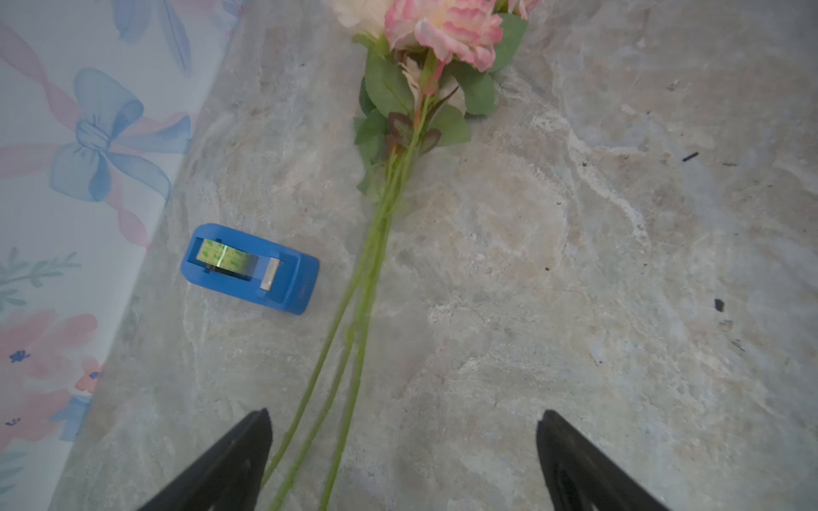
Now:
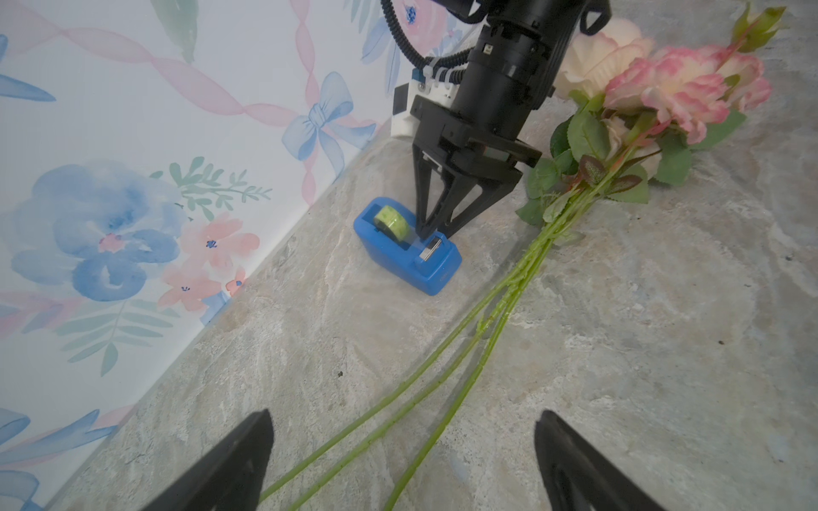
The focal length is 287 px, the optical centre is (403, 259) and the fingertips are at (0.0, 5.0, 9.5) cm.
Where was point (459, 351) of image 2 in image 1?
[339, 366]
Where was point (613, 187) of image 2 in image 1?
[423, 146]
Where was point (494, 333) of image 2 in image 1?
[362, 336]
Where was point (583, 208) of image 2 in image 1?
[406, 172]
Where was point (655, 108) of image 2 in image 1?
[430, 46]
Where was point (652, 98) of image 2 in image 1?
[424, 34]
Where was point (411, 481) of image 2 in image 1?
out of view
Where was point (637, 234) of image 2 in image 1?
[467, 179]
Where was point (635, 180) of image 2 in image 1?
[437, 133]
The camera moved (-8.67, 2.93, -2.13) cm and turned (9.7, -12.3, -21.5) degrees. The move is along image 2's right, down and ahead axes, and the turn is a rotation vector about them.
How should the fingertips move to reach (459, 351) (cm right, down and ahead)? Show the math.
In image 1: (339, 366)
Lens distortion: small
Without the rotation = (339, 366) rotated by (-9.7, 12.3, 21.5) degrees = (353, 397)
Shift in x = 353 - 459 = -106 px
Pixels from centre = 353 - 403 = -50 px
Depth = (focal length · move right - pixels from centre · move ahead) / shift = (287 · (-8.67) - (-50) · (-2.13)) / (-106) = (-2488.29 - 106.5) / (-106) = -2594.79 / (-106) = 24.5 cm
Right of the camera ≈ 4.7 cm
Down from the camera ≈ 7.4 cm
Offset = (right, down, depth) - fingertips = (4.7, 7.4, 24.5) - (0.0, 5.0, 9.5) = (4.7, 2.4, 15.0) cm
Between the fingers? no
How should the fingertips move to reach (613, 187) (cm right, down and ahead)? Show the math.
In image 1: (423, 146)
Lens distortion: small
Without the rotation = (423, 146) rotated by (-9.7, 12.3, 21.5) degrees = (515, 220)
Shift in x = 515 - 613 = -98 px
Pixels from centre = 515 - 403 = 112 px
Depth = (focal length · move right - pixels from centre · move ahead) / shift = (287 · (-8.67) - 112 · (-2.13)) / (-98) = (-2488.29 - (-238.56)) / (-98) = -2249.73 / (-98) = 23.0 cm
Right of the camera ≈ 16.9 cm
Down from the camera ≈ -5.5 cm
Offset = (right, down, depth) - fingertips = (16.9, -5.5, 23.0) - (0.0, 5.0, 9.5) = (16.9, -10.5, 13.5) cm
Between the fingers? no
